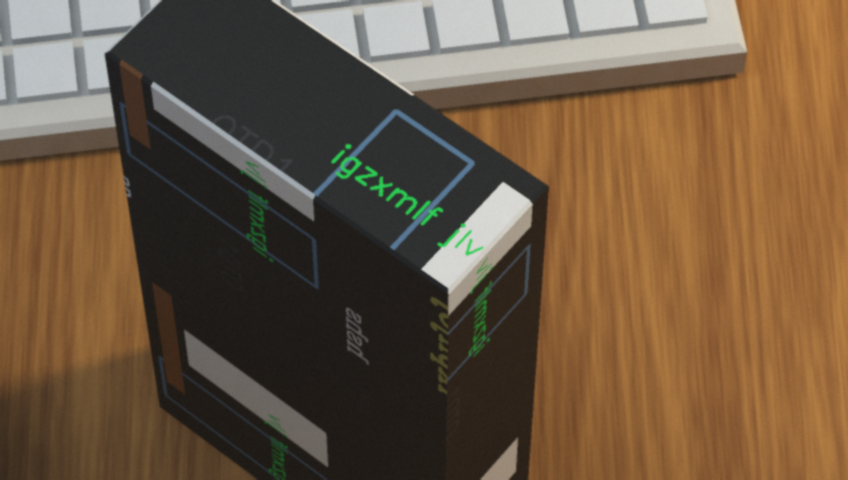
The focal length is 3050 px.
Q: Camera-to-point at (698, 30) range?
A: 0.826 m
Q: Could you work out the distance between the point at (538, 167) and the point at (366, 390)?
A: 0.157 m
Q: So how far is the point at (390, 321) from the point at (36, 23)?
A: 0.219 m
Q: Checking: how far is the point at (538, 167) from my camera right now?
A: 0.820 m
Q: For this image, determine the depth of the point at (180, 22).
A: 0.646 m
Q: How far back from the lens is the point at (390, 321)?
A: 0.643 m
Q: What is the depth value of the point at (36, 23)?
A: 0.823 m
Q: What's the distance from my viewpoint to the point at (366, 390)?
A: 0.680 m
